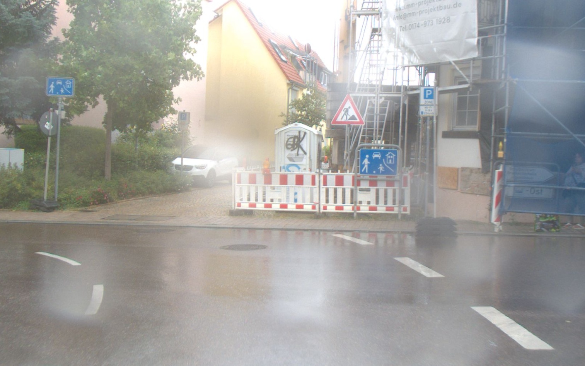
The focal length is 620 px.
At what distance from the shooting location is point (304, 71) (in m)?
44.4

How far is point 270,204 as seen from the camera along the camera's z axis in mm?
15384

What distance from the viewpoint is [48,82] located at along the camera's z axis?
61.8 ft

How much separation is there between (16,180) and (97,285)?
10.3 meters

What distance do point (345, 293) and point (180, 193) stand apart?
1524cm

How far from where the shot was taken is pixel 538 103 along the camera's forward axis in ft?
45.8

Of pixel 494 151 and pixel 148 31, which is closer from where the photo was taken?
pixel 494 151

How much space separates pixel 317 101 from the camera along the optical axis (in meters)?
38.5

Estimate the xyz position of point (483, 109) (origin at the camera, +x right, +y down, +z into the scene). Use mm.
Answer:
(4470, -1646, 14496)

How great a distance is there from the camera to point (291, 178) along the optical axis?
15.2m

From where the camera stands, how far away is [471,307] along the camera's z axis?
576 inches

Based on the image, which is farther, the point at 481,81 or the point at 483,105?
the point at 483,105

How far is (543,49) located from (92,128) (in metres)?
18.8

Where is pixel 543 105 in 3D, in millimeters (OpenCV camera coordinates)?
(5665, -1657, 13937)

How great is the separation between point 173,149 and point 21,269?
9.70 meters

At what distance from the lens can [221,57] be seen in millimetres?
41610

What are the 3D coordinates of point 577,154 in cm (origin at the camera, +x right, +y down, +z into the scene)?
(565, -53, 1224)

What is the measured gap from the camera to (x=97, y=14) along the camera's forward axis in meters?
19.3

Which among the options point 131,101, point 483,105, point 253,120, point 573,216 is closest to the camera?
point 573,216

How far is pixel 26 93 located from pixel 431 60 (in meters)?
12.9

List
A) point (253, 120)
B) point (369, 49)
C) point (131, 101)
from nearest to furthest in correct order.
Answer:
point (369, 49) < point (131, 101) < point (253, 120)

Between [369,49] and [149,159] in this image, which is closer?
[369,49]

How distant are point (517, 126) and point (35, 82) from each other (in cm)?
1194
